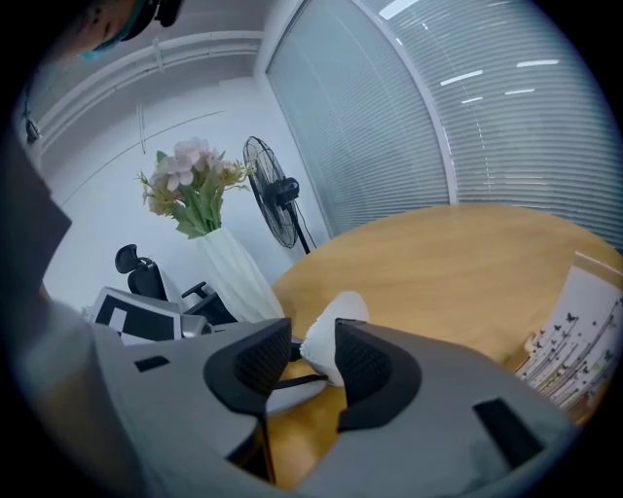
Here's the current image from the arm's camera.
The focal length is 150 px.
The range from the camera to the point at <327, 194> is 126.0 cm.
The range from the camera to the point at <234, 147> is 117.1 cm.
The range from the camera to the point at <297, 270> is 48.6 cm.
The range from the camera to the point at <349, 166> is 91.6 cm.
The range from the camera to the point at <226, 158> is 115.9 cm.
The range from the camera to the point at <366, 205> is 96.8 cm.
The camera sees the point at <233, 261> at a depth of 16.9 cm.
